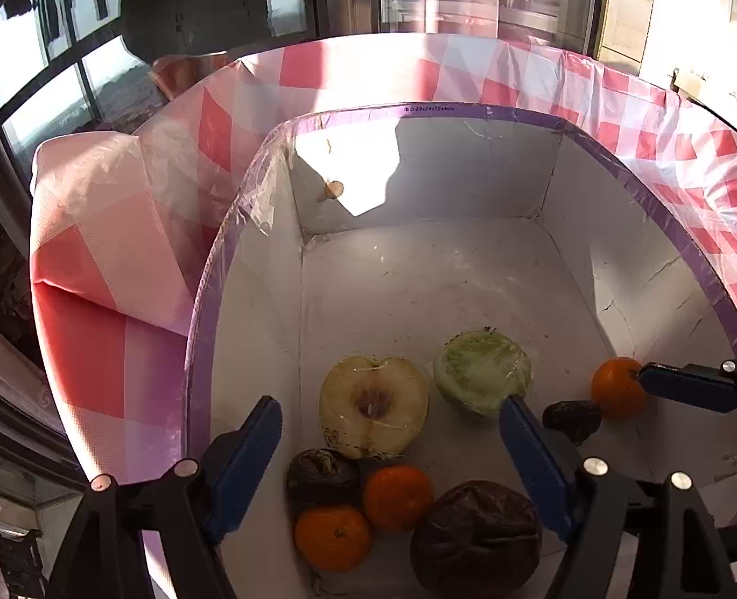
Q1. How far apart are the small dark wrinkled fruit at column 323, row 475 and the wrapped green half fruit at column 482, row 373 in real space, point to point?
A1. 4.1 inches.

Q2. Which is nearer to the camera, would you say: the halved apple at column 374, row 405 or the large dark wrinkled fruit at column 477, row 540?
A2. The large dark wrinkled fruit.

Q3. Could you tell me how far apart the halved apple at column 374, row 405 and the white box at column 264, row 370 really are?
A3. 2.5 inches.

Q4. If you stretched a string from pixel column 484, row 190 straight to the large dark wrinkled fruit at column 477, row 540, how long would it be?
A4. 10.9 inches.

